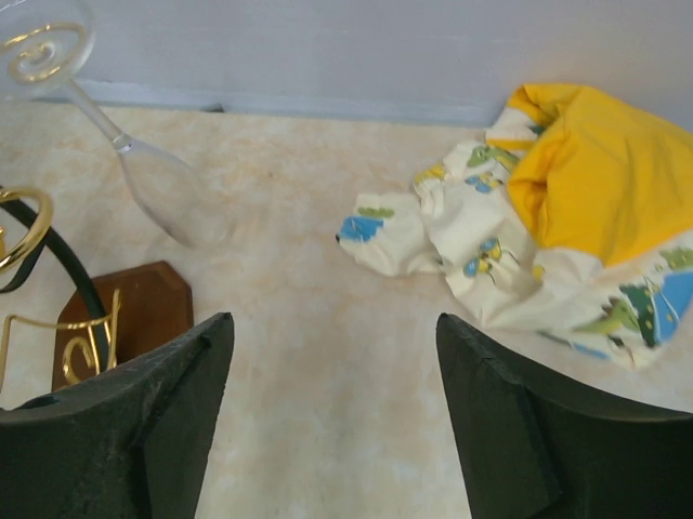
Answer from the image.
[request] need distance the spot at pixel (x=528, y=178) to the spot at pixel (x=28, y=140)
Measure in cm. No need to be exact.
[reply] 60
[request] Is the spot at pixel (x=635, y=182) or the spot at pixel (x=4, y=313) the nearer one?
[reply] spot at pixel (x=635, y=182)
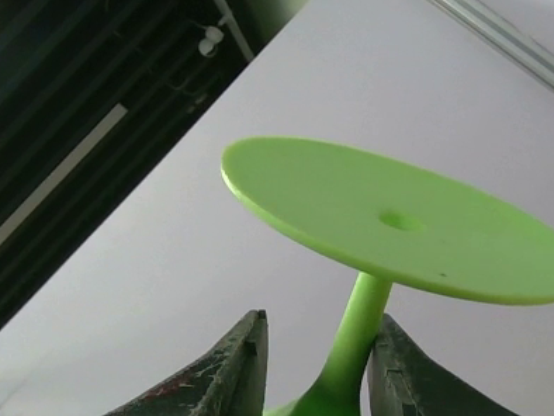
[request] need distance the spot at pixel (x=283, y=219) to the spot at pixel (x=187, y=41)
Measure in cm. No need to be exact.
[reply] 273
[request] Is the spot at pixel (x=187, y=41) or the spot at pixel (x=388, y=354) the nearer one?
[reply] spot at pixel (x=388, y=354)
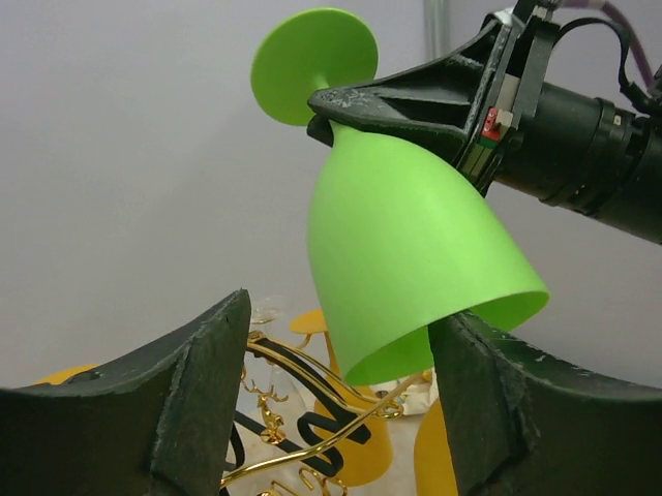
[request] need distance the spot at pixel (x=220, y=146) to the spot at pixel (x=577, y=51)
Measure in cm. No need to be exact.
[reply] 59
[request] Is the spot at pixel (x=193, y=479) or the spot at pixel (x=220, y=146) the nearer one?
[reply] spot at pixel (x=193, y=479)
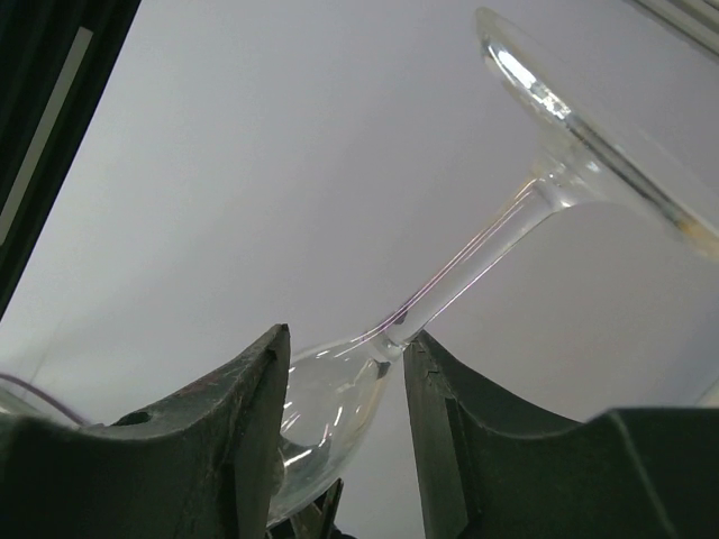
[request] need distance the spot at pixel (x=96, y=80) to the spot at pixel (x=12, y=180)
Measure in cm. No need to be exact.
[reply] 61
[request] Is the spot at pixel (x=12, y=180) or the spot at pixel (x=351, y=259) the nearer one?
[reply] spot at pixel (x=351, y=259)
